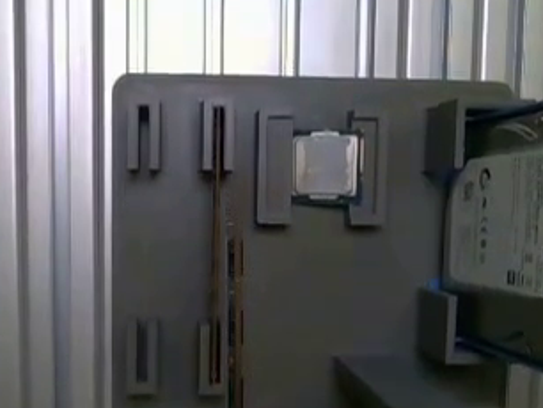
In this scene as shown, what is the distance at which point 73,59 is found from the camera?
352mm

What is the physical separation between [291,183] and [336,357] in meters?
0.093

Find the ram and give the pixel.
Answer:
(231, 341)

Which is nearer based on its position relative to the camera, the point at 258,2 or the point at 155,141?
the point at 155,141

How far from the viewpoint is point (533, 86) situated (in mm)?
391

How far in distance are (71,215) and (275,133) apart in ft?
0.363

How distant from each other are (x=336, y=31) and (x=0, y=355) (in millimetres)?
240

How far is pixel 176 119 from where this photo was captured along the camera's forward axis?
35.4 centimetres

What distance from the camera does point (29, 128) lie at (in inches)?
13.69

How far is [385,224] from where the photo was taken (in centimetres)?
37.1

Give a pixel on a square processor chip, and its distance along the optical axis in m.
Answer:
[325,165], 0.358 m

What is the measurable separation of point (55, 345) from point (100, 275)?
0.141 ft

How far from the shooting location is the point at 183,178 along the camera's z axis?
1.163ft

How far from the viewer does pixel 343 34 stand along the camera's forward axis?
374mm

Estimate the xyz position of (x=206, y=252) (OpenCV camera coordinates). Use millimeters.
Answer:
(-33, 25, 356)

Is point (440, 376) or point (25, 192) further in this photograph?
point (440, 376)

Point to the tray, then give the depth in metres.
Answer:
(325, 311), 0.366 metres

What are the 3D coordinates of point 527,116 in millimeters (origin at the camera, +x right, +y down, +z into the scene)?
(104, -35, 307)

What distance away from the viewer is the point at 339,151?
14.10 inches
